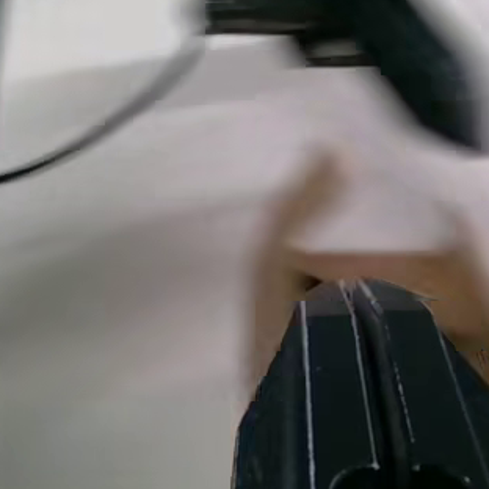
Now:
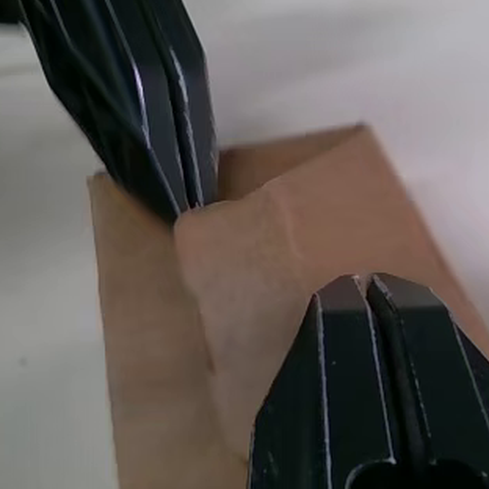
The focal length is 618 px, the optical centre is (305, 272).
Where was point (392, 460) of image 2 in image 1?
on the gripper
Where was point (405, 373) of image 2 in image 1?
on the gripper
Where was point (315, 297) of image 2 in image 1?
on the gripper
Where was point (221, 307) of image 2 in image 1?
hidden
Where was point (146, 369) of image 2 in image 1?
hidden
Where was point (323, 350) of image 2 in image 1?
on the gripper
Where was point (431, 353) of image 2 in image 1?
on the gripper
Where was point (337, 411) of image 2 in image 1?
on the gripper
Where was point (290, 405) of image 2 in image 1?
on the gripper
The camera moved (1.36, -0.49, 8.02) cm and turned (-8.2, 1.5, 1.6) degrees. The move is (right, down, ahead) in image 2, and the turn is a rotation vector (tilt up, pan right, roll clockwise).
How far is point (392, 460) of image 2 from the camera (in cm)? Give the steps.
In image 1: it moves with the camera, so can't triangulate
Depth ≈ 6.0 cm
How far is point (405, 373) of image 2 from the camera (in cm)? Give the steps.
In image 1: it moves with the camera, so can't triangulate
Depth ≈ 6.8 cm
